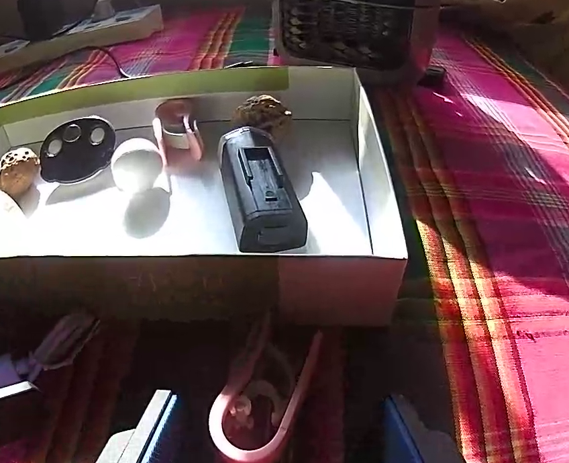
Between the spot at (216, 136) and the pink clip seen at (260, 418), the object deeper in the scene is the spot at (216, 136).
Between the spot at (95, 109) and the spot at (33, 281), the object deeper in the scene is the spot at (95, 109).
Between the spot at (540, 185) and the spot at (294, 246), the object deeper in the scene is the spot at (540, 185).
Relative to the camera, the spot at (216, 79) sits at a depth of 223 mm.
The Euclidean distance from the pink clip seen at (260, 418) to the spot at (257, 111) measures 143 mm.
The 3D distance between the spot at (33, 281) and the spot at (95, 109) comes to 150 mm.
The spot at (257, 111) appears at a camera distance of 200 mm.
